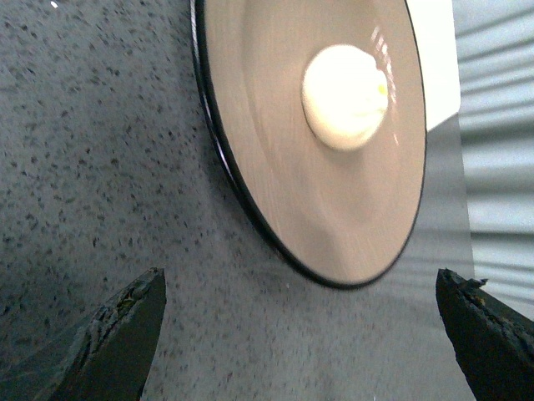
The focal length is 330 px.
- how wide would u say the white bun is
Measure in metres.
- About 0.046 m.
- Give the depth of the white bun relative to the camera. Measure in metres.
- About 0.171 m.
